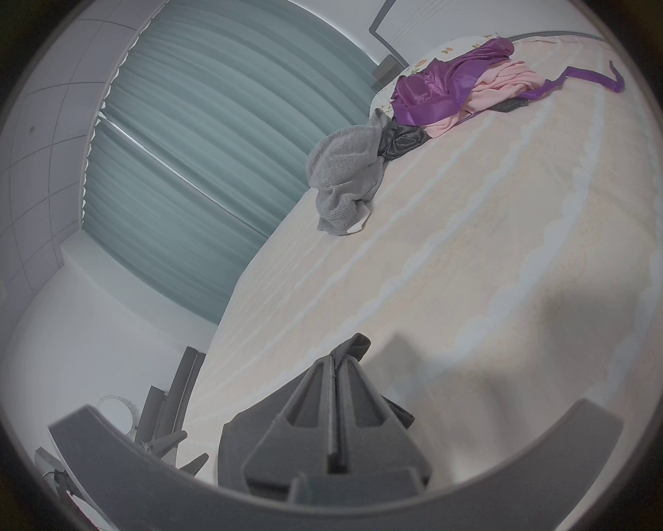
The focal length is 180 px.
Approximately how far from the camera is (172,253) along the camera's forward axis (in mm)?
1544

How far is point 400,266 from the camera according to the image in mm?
159

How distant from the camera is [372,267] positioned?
0.19 meters

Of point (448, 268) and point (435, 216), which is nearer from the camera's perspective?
point (448, 268)

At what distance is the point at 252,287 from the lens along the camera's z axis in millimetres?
666

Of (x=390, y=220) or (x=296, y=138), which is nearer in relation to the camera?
(x=390, y=220)

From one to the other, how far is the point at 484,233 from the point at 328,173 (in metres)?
0.24

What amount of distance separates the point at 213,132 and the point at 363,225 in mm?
1540

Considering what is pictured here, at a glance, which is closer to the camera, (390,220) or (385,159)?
(390,220)

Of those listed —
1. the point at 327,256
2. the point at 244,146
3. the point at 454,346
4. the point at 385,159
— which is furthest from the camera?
the point at 244,146

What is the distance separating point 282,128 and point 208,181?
73.8 centimetres

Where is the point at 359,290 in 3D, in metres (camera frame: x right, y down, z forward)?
(0.030, 0.025, 0.185)

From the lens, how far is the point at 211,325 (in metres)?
2.15

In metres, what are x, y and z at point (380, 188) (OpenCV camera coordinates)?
(0.084, -0.132, 0.286)

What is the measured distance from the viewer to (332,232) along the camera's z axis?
28.7 centimetres

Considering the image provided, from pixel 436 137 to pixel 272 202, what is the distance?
1381 millimetres

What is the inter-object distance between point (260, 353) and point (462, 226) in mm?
338

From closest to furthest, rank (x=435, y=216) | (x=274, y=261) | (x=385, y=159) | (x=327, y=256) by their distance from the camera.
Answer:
(x=435, y=216) < (x=327, y=256) < (x=385, y=159) < (x=274, y=261)

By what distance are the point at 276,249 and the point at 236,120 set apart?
1145 mm

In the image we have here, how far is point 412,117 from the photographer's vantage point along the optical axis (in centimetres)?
23.7

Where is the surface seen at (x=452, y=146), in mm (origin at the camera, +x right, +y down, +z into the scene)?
(164, -162, 186)

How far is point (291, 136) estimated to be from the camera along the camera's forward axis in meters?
1.14

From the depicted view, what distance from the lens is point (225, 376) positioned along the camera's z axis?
1.221 ft
